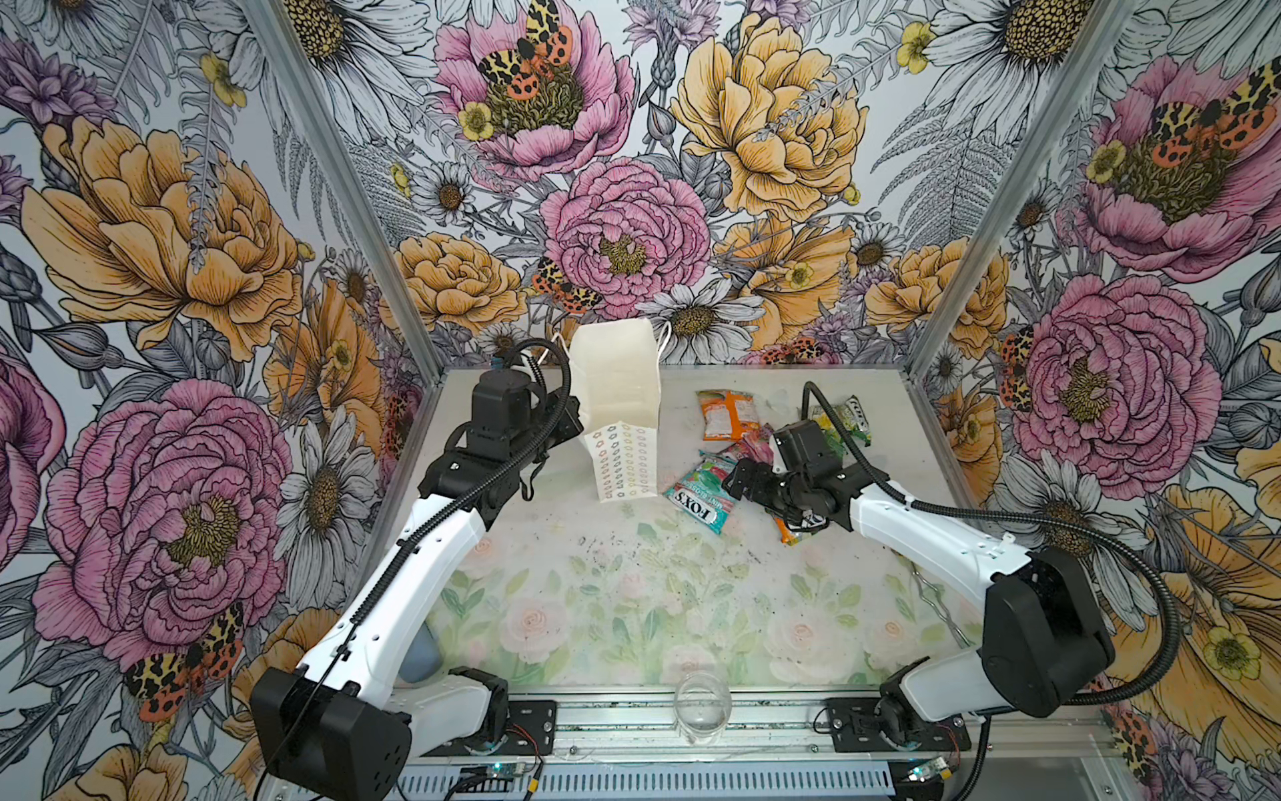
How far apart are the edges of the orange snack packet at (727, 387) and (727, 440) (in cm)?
13.3
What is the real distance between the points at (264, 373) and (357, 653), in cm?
52.6
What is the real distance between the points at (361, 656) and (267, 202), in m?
0.688
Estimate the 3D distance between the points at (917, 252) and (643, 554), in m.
0.819
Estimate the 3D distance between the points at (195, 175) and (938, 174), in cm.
112.8
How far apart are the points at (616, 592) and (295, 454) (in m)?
0.566
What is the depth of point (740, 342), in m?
1.220
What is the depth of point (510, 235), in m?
1.002
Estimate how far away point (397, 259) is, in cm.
104.0
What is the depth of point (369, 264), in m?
1.004
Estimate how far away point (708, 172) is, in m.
0.920
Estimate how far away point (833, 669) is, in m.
0.822
